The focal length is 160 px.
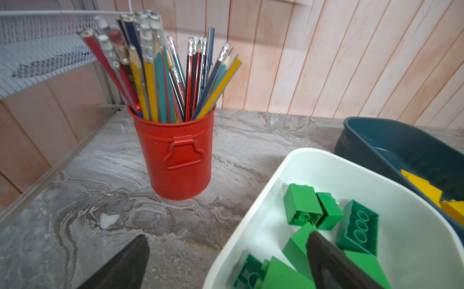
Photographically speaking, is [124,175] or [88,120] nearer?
[124,175]

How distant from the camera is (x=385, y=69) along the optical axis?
0.434 meters

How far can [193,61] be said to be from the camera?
197mm

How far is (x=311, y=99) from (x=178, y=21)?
40.0cm

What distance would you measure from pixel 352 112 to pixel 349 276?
577 millimetres

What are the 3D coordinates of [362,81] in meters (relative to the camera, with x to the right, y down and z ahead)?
(0.379, -0.176, 0.451)

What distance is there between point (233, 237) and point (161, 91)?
0.417ft

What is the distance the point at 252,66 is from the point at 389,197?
1.208 ft

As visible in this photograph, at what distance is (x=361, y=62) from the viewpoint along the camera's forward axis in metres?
0.424

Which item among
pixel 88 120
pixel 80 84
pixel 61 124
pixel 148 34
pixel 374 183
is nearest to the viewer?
pixel 148 34

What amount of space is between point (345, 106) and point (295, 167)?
394 mm

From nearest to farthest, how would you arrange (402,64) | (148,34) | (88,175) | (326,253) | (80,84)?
(326,253), (148,34), (88,175), (80,84), (402,64)

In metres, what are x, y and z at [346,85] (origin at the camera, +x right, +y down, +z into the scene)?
(0.338, -0.167, 0.456)

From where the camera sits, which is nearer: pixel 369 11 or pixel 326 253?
pixel 326 253

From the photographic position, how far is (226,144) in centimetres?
32.6

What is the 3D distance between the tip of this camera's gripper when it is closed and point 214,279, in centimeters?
3.5

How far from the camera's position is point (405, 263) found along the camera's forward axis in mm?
173

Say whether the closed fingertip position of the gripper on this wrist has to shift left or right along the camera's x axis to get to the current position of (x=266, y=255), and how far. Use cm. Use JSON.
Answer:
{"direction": "right", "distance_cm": 4.5}

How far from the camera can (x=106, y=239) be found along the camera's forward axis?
0.586 feet

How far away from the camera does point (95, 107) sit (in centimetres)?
37.9

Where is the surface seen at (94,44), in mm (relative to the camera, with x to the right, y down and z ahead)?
(-87, -65, 107)

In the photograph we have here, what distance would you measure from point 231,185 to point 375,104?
53.1cm

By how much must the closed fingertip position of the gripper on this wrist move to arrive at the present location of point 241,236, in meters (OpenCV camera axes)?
(0.013, 0.018, 0.042)

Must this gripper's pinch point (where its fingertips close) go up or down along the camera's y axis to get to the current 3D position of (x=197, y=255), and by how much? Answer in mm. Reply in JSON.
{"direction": "down", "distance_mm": 58}

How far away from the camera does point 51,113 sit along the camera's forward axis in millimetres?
289

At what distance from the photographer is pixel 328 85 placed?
1.497ft

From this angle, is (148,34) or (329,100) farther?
(329,100)
